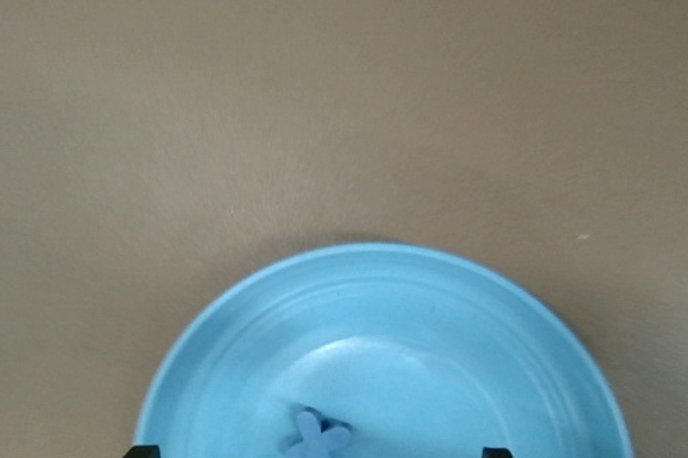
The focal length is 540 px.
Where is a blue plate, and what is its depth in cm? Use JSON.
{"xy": [413, 346], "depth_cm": 23.1}
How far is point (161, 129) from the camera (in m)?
0.246
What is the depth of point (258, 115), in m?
0.242
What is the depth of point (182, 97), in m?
0.245
